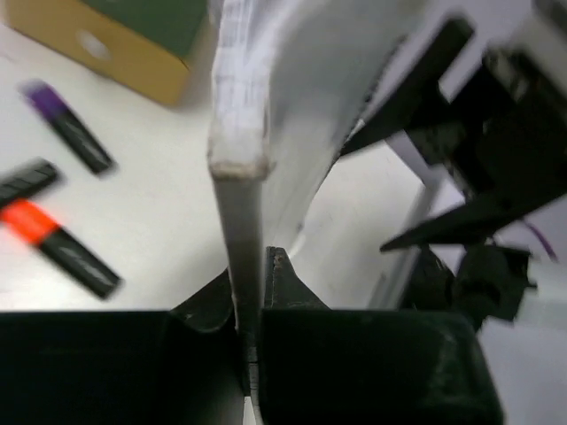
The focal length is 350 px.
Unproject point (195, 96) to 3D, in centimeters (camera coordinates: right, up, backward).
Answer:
(-10.4, 15.3, -44.3)

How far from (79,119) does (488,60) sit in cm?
35.2

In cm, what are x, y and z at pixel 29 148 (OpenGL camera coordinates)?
(-23.0, 6.3, -31.9)

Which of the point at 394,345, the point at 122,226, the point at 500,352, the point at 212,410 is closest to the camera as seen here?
the point at 394,345

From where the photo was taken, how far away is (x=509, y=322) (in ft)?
1.242

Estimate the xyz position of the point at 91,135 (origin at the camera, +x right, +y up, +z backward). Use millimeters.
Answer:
(-183, 80, -341)

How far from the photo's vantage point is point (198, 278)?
1.148 feet

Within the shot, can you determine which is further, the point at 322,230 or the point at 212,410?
the point at 322,230

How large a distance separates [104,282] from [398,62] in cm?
54.1

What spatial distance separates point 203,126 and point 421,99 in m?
0.270

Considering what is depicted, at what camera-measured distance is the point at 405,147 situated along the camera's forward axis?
654mm

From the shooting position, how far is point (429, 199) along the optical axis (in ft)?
2.024

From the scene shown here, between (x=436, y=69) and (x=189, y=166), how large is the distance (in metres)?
0.270

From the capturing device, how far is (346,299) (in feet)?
1.417

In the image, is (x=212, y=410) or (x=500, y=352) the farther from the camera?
(x=500, y=352)

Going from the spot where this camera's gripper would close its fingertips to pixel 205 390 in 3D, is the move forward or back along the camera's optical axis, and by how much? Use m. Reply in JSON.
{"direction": "back", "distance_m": 0.092}

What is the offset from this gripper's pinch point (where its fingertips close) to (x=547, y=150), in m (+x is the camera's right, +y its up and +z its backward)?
(0.157, 0.053, -0.043)

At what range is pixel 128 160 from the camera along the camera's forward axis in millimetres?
363

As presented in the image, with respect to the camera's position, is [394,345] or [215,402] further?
[215,402]

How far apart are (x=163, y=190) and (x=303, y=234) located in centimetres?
17.7

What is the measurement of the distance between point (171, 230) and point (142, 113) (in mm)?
144

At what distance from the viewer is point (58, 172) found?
31.4 centimetres

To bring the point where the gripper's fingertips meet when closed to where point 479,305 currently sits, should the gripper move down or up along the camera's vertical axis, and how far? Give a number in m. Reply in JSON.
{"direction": "down", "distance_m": 0.082}

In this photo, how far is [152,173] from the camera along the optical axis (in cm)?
37.1

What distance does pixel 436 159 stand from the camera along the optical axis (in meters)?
0.273

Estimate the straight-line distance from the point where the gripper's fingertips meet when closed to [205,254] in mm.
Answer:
227

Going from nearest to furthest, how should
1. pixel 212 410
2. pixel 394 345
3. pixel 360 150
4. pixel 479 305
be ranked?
pixel 394 345 < pixel 212 410 < pixel 360 150 < pixel 479 305
